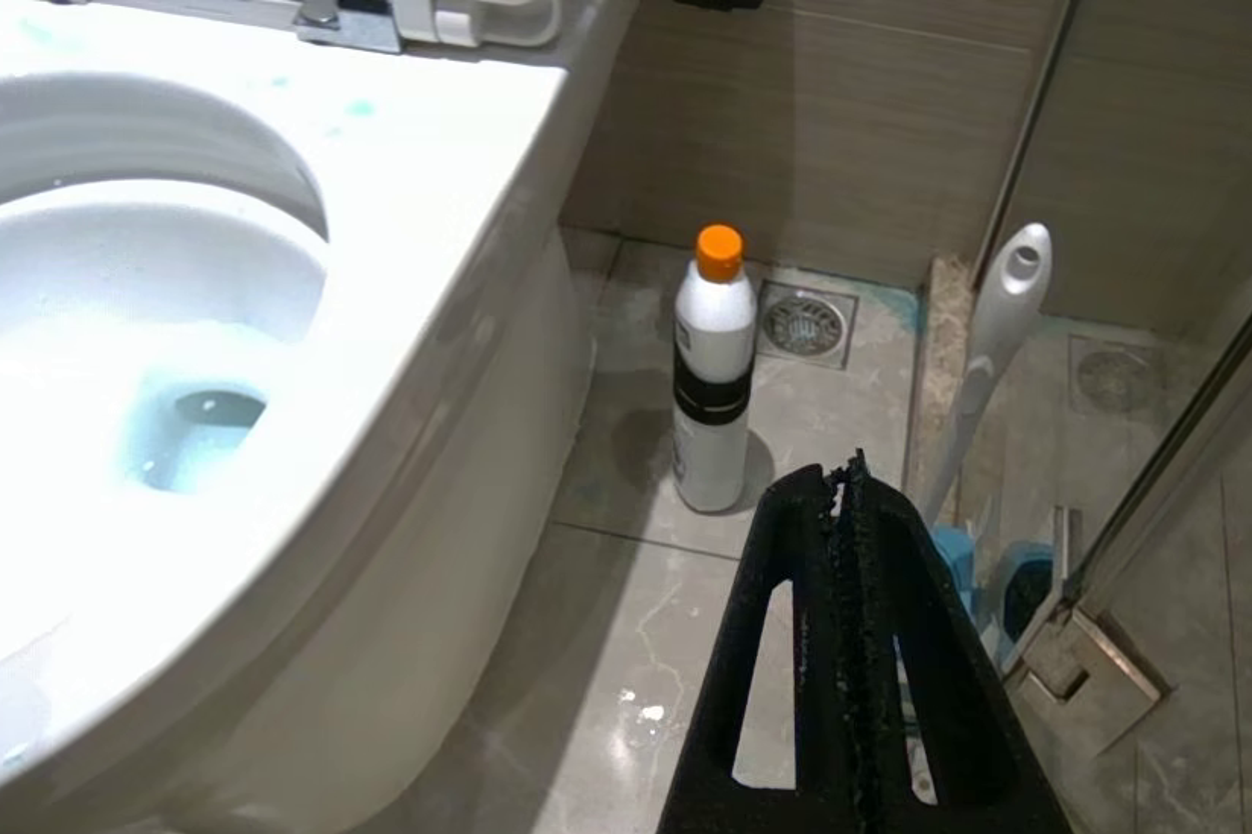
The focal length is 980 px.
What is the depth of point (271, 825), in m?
0.636
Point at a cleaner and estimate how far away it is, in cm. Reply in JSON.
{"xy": [713, 374], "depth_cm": 69.7}
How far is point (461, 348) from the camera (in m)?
0.476
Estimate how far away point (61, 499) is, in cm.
55.5
